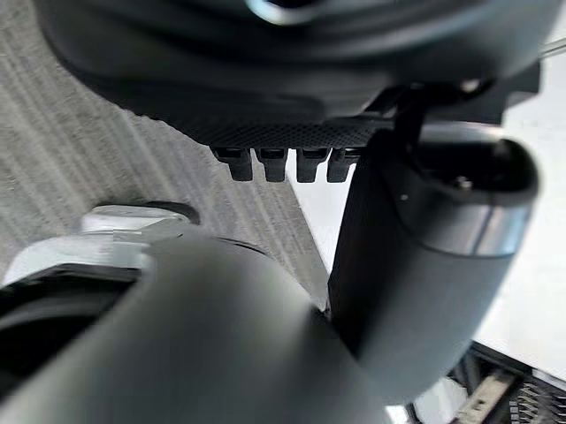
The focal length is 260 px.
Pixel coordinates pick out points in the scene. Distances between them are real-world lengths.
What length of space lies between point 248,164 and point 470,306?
0.360 feet

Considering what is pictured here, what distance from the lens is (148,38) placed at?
1.55 inches

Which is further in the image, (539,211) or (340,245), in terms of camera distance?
(539,211)

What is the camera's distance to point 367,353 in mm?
60

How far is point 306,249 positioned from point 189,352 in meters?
0.654

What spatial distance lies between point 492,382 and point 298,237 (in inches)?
18.45

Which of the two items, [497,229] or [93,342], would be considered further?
[93,342]

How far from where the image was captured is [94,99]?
462 mm

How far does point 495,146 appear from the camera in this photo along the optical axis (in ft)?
0.167

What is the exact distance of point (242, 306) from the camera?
7.0 cm

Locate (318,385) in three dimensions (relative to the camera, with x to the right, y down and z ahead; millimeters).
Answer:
(4, 34, 55)

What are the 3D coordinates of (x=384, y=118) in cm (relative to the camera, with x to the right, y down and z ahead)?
(2.0, -2.5, 6.1)

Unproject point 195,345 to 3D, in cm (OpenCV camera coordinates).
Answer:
(-2.4, 2.8, 6.1)

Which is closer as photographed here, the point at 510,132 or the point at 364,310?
the point at 364,310

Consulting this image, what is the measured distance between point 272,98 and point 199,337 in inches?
2.21

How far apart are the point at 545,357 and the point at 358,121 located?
1.460 ft

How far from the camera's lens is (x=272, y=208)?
0.651 meters

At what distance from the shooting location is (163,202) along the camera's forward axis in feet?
1.753

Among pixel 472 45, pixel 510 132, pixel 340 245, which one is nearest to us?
pixel 472 45

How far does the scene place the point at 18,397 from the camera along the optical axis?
0.171 feet

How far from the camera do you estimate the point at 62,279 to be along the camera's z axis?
3.42 inches

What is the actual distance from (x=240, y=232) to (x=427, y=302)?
0.592 meters

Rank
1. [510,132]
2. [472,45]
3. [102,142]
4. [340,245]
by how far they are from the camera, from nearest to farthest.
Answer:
[472,45] < [340,245] < [510,132] < [102,142]
